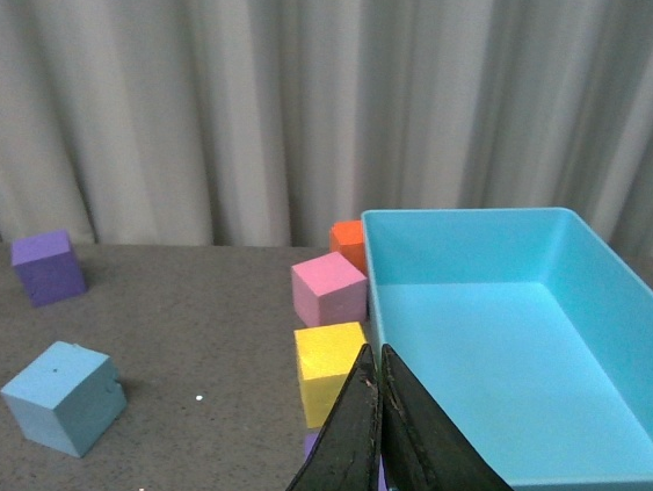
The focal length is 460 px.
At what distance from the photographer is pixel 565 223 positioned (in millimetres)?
531

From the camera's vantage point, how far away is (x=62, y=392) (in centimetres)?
35.7

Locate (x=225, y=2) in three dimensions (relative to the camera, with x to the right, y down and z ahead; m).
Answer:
(-0.110, -0.265, 0.505)

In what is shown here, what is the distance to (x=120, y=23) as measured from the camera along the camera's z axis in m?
0.508

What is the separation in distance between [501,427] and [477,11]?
429 millimetres

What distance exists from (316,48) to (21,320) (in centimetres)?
47.2

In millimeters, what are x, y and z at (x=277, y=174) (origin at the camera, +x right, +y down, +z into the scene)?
(-64, -93, 613)

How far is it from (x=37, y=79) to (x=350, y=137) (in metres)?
0.388

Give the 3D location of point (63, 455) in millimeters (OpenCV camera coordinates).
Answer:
(-221, 176, 381)

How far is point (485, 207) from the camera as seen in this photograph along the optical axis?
26.81 inches

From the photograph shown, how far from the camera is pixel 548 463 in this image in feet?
1.215

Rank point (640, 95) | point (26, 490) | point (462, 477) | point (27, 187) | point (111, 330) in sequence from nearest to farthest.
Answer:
point (462, 477)
point (26, 490)
point (111, 330)
point (640, 95)
point (27, 187)

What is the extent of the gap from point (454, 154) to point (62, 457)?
528 millimetres

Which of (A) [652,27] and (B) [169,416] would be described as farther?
(A) [652,27]

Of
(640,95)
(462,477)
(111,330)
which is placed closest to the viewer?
(462,477)

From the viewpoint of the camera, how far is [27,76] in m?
0.549

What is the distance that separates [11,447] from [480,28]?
616 millimetres

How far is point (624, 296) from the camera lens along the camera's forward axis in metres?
0.421

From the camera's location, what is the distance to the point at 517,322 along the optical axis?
0.514 metres

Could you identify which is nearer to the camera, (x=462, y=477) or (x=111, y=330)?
(x=462, y=477)

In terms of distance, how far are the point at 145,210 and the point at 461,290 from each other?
44.0 centimetres

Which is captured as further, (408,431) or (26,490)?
(26,490)

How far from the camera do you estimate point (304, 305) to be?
1.642ft
